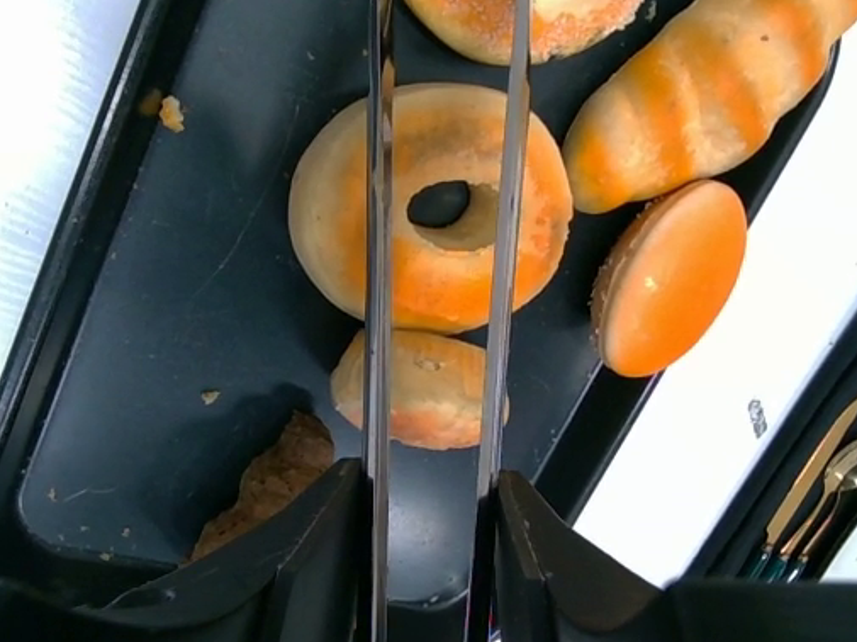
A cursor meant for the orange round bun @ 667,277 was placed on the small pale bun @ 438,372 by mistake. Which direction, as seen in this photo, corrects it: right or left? Right
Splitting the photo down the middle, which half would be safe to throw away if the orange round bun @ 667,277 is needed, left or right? Left
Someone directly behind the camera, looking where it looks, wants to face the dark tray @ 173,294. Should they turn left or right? Left
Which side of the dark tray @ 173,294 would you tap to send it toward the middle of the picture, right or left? Left
